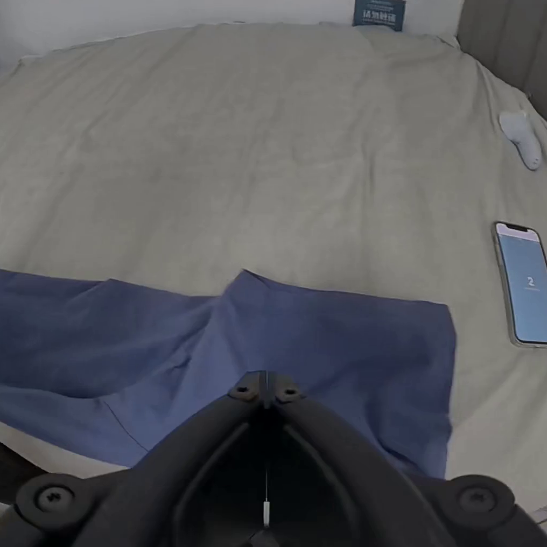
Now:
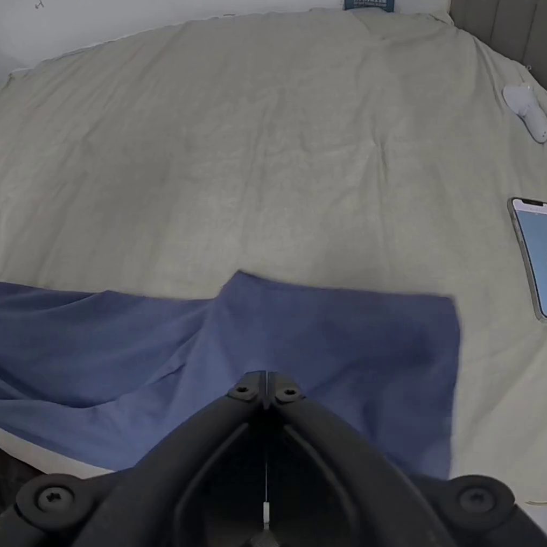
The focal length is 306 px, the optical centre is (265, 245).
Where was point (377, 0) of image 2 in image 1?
[386, 18]
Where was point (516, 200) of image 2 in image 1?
[500, 224]
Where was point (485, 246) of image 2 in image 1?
[464, 267]
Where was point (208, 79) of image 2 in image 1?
[210, 84]
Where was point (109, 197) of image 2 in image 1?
[102, 191]
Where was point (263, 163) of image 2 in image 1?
[253, 171]
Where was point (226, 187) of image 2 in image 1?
[215, 191]
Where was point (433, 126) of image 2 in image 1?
[424, 146]
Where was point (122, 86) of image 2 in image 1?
[126, 84]
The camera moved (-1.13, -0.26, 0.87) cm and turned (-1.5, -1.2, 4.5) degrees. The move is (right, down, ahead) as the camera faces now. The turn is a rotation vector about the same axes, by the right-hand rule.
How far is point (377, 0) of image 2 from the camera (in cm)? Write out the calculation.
Same point in image 1: (386, 18)
Lens distortion: too large to triangulate
Depth by eye ≈ 78.1 cm
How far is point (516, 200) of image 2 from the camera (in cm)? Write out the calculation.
Same point in image 1: (500, 224)
Lens distortion: too large to triangulate
Depth by eye ≈ 26.5 cm
